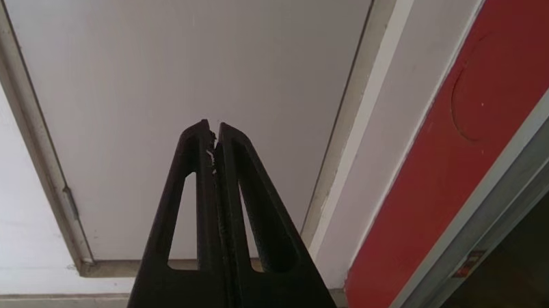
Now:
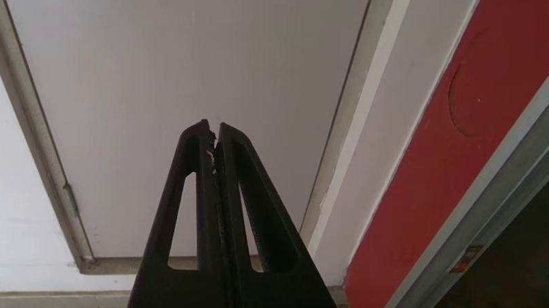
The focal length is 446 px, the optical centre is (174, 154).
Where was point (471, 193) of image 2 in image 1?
[474, 198]
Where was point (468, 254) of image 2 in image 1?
[471, 259]
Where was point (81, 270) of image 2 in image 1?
[81, 273]
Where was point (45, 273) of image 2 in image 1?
[45, 276]
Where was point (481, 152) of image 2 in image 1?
[485, 157]
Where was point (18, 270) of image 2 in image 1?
[17, 272]
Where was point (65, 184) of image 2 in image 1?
[64, 187]
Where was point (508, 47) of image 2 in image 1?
[512, 51]
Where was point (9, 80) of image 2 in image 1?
[7, 83]
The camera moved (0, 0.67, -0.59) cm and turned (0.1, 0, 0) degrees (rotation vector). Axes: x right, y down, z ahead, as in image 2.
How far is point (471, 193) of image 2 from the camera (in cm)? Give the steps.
In image 1: (474, 198)
Lens distortion: small
With the camera's turn undone = (474, 198) rotated by (-0.1, 0, 0) degrees = (474, 199)
Parallax in y = 199 - 193 = 6 px, too small to triangulate
Depth: about 58.0 cm
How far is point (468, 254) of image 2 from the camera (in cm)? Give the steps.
In image 1: (471, 259)
Lens distortion: small
With the camera's turn undone = (471, 259) rotated by (-0.1, 0, 0) degrees = (471, 260)
Parallax in y = 260 - 254 = 6 px, too small to triangulate
Depth: about 67.0 cm
